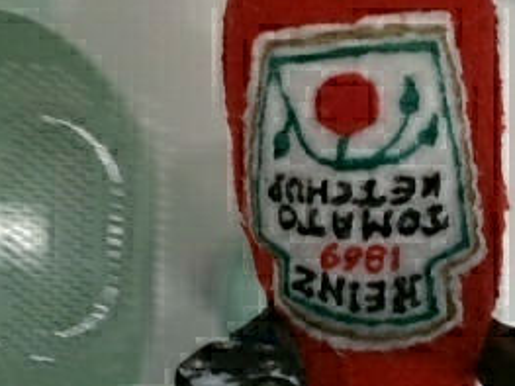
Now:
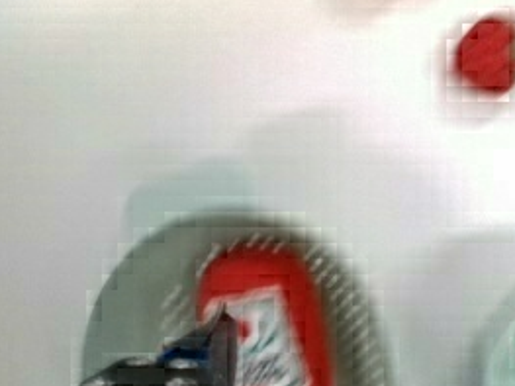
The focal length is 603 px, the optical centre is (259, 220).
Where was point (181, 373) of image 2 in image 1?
on the gripper
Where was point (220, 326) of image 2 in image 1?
on the gripper
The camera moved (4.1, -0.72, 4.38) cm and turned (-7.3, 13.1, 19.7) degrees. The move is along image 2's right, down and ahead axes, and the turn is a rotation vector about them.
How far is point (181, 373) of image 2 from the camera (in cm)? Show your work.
In image 1: it moves with the camera, so can't triangulate
Depth ≈ 11.9 cm
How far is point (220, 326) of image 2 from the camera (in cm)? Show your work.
In image 1: it moves with the camera, so can't triangulate
Depth ≈ 14.5 cm
